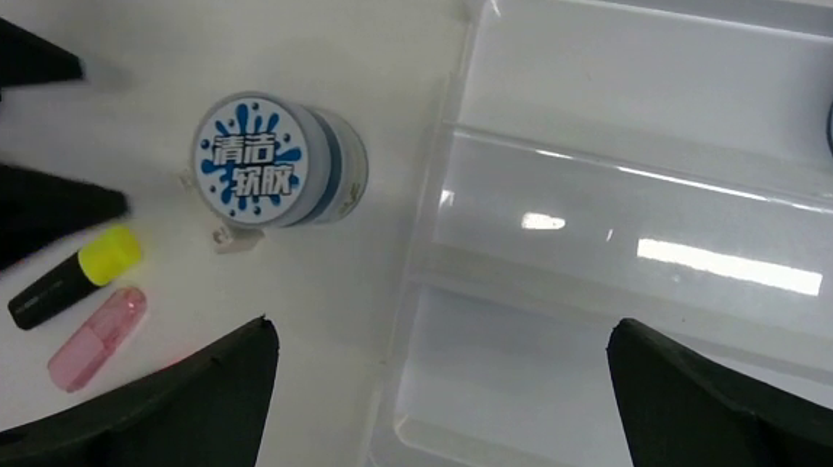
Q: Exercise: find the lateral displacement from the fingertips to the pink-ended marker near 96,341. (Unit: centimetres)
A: left by 22.2 centimetres
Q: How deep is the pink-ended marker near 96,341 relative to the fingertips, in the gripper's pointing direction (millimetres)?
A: ~111 millimetres
